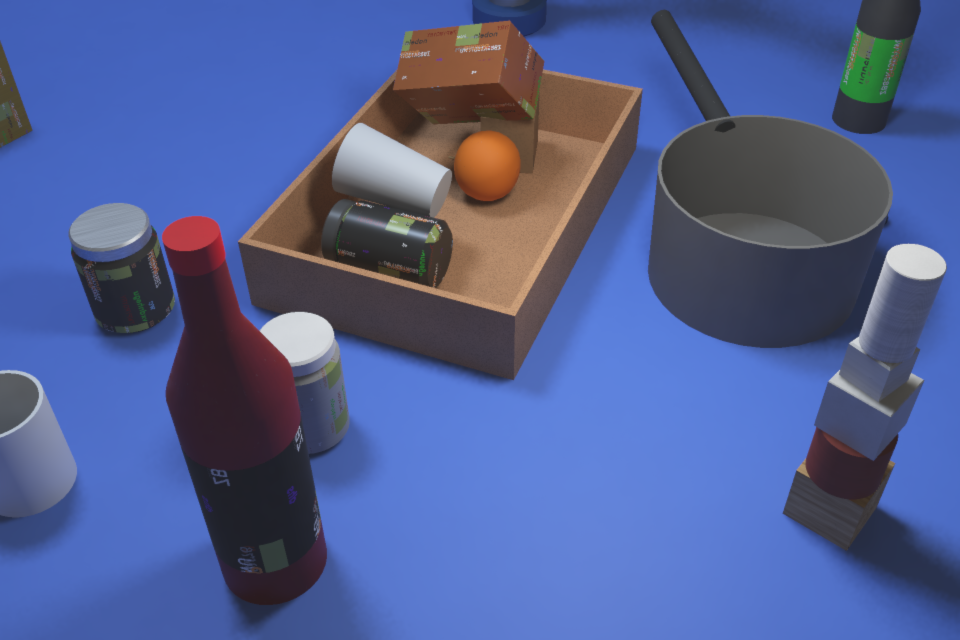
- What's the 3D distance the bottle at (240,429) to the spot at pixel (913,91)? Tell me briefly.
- 961 mm
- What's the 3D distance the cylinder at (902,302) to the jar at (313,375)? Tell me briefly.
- 407 mm
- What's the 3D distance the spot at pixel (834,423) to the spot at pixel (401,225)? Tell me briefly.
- 414 mm
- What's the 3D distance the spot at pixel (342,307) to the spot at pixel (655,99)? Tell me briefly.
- 513 mm
